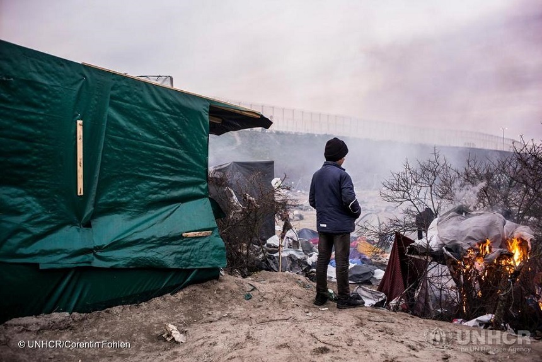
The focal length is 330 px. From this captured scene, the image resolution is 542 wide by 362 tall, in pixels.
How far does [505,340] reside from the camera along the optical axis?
3.07m

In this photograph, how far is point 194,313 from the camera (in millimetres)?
3846

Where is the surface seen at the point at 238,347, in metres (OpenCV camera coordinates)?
(-0.29, 1.51, 2.96)

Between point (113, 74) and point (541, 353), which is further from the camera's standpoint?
point (113, 74)

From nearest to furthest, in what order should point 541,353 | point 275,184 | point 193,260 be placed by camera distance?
point 541,353 → point 193,260 → point 275,184

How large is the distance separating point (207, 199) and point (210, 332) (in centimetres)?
189

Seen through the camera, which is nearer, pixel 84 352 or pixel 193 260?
pixel 84 352

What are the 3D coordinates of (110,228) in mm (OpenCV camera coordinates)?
(-1813, 538, 3688)

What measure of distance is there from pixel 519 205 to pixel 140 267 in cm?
632

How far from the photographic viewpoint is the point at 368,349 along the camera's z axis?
9.53ft

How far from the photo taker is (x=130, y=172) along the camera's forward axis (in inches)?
155

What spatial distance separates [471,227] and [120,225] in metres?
4.52

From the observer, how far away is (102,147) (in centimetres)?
369

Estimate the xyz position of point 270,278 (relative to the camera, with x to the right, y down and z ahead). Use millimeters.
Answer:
(-5, 1637, 5484)

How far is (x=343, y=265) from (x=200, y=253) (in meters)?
1.92

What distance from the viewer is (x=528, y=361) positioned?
105 inches

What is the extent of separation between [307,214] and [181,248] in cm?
1851

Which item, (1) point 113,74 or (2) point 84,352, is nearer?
(2) point 84,352

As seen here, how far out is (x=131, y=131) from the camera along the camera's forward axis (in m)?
3.98

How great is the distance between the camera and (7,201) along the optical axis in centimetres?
305

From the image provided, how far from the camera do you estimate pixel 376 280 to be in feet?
24.2

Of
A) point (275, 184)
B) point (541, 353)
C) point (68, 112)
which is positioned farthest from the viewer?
point (275, 184)

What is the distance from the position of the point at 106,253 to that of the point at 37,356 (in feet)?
3.50
